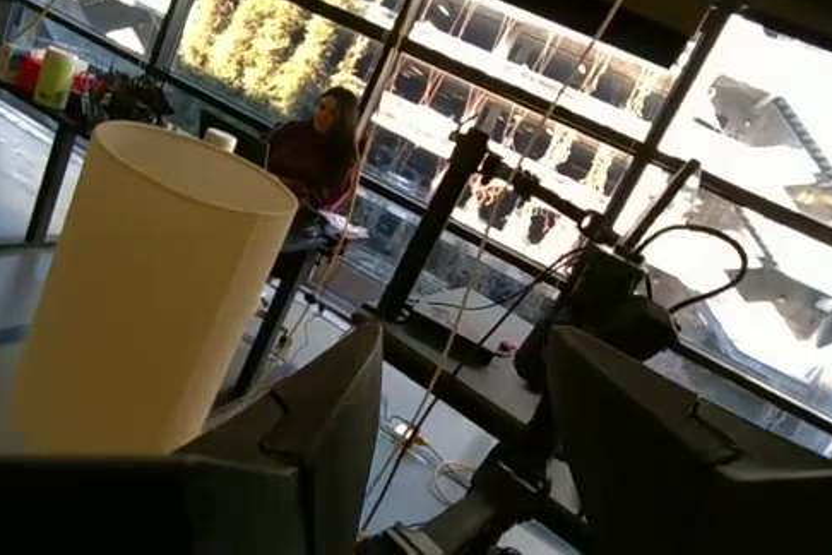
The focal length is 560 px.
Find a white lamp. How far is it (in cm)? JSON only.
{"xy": [180, 213], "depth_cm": 37.1}
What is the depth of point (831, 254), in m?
2.867
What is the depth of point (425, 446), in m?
2.521
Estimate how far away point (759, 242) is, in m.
2.969
